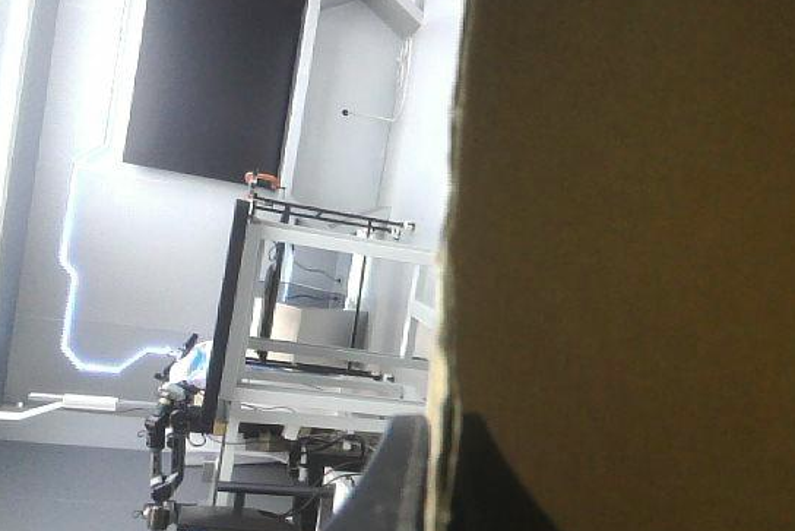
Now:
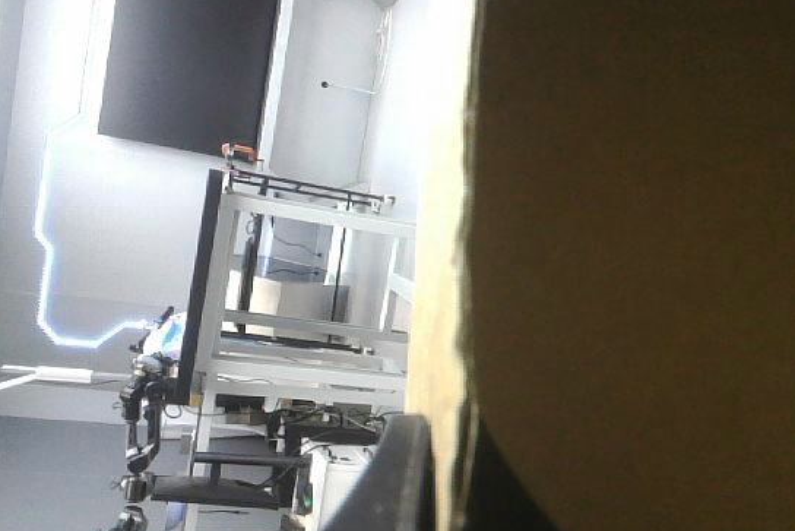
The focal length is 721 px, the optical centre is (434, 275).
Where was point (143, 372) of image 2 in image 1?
[168, 400]
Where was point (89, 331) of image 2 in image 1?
[113, 357]
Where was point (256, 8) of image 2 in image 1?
[278, 38]
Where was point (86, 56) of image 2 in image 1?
[113, 87]
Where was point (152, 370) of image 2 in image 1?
[177, 398]
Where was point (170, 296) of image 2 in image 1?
[194, 323]
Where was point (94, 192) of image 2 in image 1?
[119, 220]
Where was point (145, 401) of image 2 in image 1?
[169, 429]
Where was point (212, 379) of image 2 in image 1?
[236, 407]
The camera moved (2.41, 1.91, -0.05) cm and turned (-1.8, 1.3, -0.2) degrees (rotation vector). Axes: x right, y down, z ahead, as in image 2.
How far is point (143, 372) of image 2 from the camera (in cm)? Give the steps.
Match in image 1: (168, 400)
Lens distortion: small
Without the rotation = (168, 400) rotated by (1.8, -1.3, 0.2) degrees = (150, 377)
Disparity in x = 150 - 143 = 7 px, too small to triangulate
Estimated depth ≈ 263.2 cm
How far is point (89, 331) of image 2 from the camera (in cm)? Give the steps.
Match in image 1: (113, 357)
Lens distortion: small
Without the rotation = (113, 357) rotated by (1.8, -1.3, 0.2) degrees = (94, 334)
Disparity in x = 94 - 89 = 5 px, too small to triangulate
Estimated depth ≈ 468.8 cm
